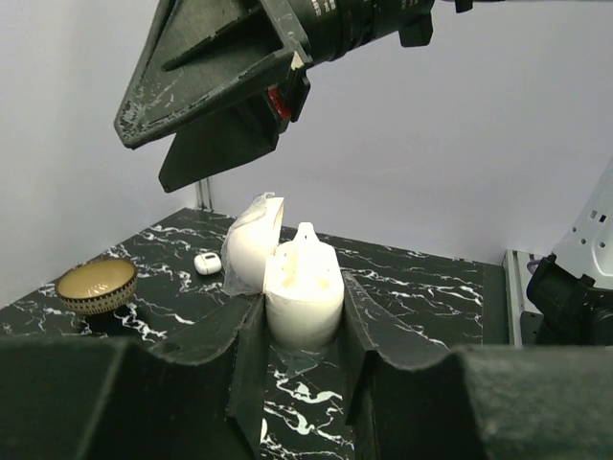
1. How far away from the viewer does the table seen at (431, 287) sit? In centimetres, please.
63.8
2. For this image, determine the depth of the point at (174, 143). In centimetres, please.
24.6
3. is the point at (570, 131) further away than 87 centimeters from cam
no
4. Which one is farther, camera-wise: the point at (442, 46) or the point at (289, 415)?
point at (442, 46)
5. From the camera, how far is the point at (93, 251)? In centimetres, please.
73.0
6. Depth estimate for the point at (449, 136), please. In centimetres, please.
70.6
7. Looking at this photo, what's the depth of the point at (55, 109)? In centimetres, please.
60.9
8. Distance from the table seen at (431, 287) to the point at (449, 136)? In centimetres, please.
29.1
